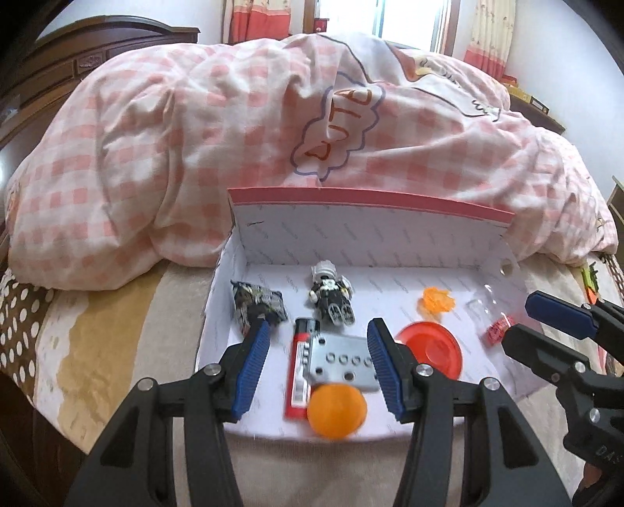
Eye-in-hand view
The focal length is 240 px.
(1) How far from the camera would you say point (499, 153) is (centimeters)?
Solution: About 17.1 cm.
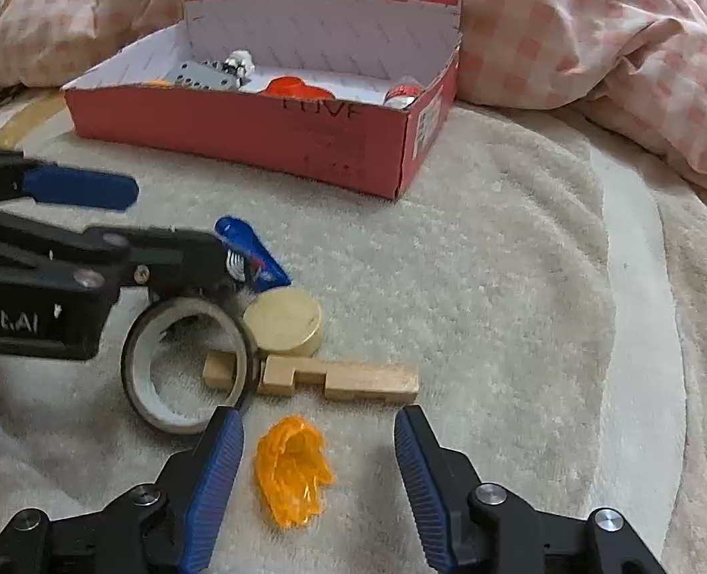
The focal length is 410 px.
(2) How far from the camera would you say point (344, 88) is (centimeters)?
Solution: About 30.6 cm.
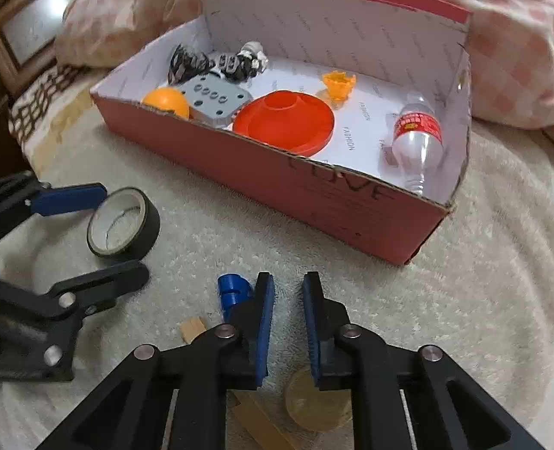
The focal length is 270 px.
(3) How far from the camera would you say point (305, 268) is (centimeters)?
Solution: About 12.8 cm.
